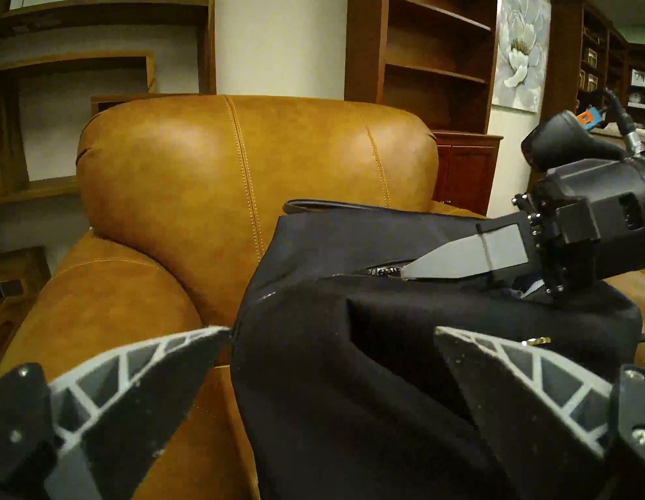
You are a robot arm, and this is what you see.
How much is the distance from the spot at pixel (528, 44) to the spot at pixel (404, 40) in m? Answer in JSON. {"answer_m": 1.40}
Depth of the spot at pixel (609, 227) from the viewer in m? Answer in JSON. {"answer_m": 0.16}
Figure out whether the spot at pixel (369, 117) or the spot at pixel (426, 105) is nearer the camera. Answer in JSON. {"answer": "spot at pixel (369, 117)"}
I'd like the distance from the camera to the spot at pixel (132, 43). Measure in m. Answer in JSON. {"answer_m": 1.20}
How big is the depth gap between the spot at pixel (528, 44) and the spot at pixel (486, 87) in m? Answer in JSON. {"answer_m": 0.42}
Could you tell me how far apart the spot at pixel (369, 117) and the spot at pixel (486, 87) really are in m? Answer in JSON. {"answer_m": 1.63}
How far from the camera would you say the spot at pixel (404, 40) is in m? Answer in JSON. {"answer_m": 1.76}
